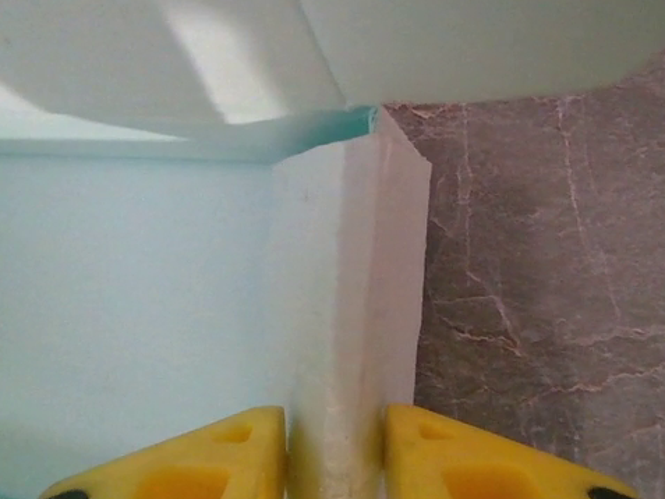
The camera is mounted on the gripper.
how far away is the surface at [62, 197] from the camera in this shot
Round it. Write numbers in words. six inches
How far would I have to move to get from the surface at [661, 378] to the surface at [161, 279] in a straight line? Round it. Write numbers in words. five inches
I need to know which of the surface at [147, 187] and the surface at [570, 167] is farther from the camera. the surface at [147, 187]
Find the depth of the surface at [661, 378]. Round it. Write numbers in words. five inches
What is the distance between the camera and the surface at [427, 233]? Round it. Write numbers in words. five inches
